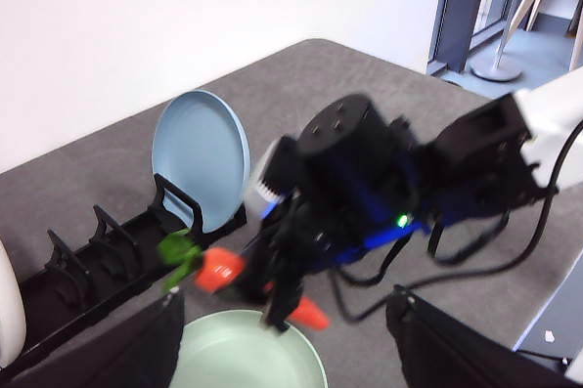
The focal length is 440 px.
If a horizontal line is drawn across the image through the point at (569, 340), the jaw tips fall above it.
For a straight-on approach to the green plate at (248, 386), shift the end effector 2 in left and 11 in down.
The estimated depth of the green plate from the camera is 19 in.
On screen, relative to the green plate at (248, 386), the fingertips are higher.
